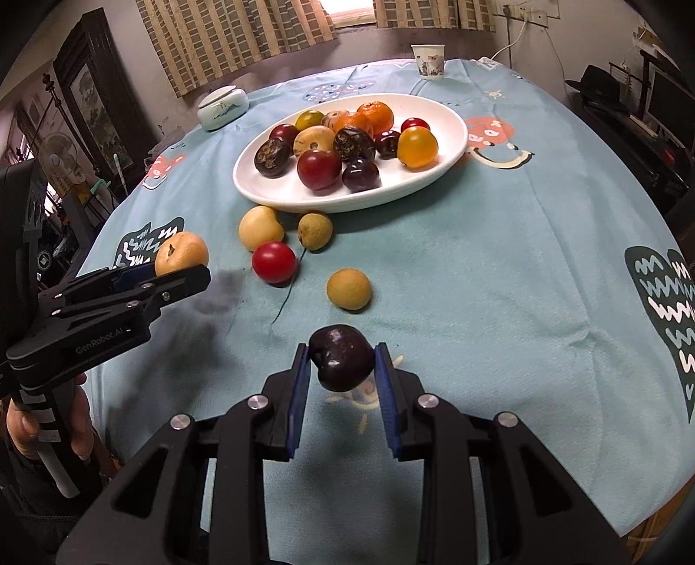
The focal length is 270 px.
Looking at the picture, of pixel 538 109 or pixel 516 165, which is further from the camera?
pixel 538 109

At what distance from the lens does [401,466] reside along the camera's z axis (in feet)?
0.352

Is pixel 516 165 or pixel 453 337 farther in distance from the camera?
pixel 516 165

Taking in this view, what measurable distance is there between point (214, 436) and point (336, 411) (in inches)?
3.19

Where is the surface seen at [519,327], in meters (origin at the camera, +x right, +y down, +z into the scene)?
(0.103, 0.026, 0.132)

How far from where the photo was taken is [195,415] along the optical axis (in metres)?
0.144

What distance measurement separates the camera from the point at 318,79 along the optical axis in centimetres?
55.4

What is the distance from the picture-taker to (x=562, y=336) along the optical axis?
11.8 cm

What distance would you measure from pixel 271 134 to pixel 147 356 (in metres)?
0.279

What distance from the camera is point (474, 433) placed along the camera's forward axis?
6.4 cm

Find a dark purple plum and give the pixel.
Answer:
(342,363)

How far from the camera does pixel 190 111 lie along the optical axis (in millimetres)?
1116

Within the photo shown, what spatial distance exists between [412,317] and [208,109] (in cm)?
65.3

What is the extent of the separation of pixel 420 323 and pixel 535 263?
0.096 meters

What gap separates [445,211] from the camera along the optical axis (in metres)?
0.199

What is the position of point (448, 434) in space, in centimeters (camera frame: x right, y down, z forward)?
(2.8, 4.1, 6.1)

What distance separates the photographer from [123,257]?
287mm

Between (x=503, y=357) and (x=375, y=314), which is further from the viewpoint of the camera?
(x=375, y=314)
